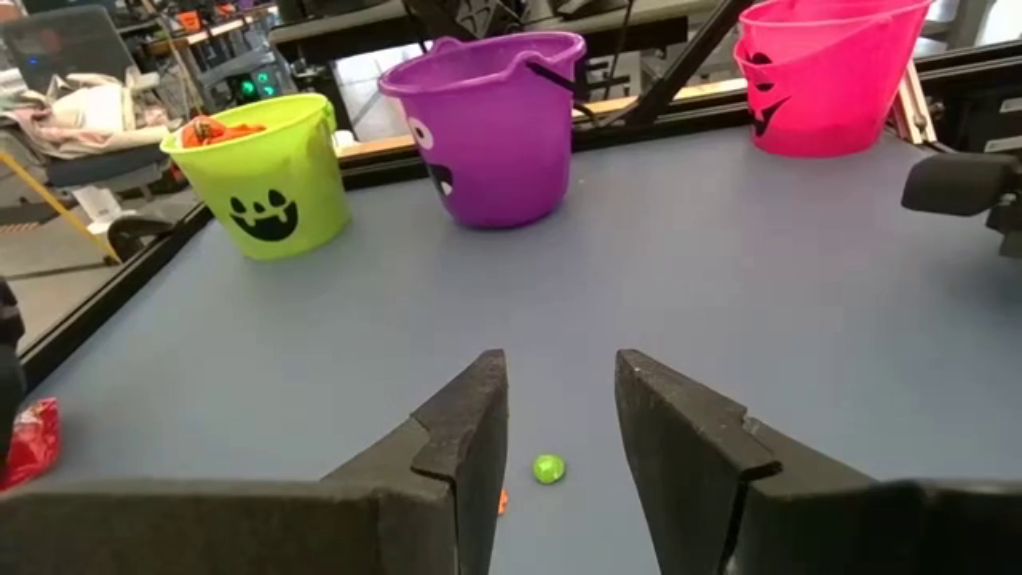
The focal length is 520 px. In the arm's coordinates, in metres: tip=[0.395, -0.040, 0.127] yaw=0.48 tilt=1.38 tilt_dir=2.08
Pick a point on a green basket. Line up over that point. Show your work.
Green basket: pixel (264, 176)
Where the gripper would land: below the image
Error right in the image ≈ -0.229 m
Error up in the image ≈ 0.337 m
Image right, in the arm's axes = (cos(yaw), sin(yaw)) = (cos(0.48), sin(0.48)) = (0.887, 0.462)
Image up, in the arm's axes = (-sin(yaw), cos(yaw)) = (-0.462, 0.887)
Move = error right × image right + error up × image up = -0.229 × (0.887, 0.462) + 0.337 × (-0.462, 0.887) = (-0.359, 0.193) m
Goal = tip + move = (0.395, -0.040) + (-0.359, 0.193) = (0.036, 0.153) m
Length of the move = √((-0.359)² + 0.193²) = 0.408 m
Lined up already (within 0.02 m)? 0.408 ≥ 0.02, so no
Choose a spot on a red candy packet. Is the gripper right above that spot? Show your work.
Red candy packet: pixel (34, 452)
Where the gripper would land: below the image
Error right in the image ≈ -0.312 m
Error up in the image ≈ 0.123 m
Image right, in the arm's axes = (cos(yaw), sin(yaw)) = (cos(0.48), sin(0.48)) = (0.887, 0.462)
Image up, in the arm's axes = (-sin(yaw), cos(yaw)) = (-0.462, 0.887)
Move = error right × image right + error up × image up = -0.312 × (0.887, 0.462) + 0.123 × (-0.462, 0.887) = (-0.334, -0.035) m
Goal = tip + move = (0.395, -0.040) + (-0.334, -0.035) = (0.061, -0.075) m
Length of the move = √((-0.334)² + (-0.035)²) = 0.336 m
Lined up (within 0.02 m)? 0.336 ≥ 0.02, so no
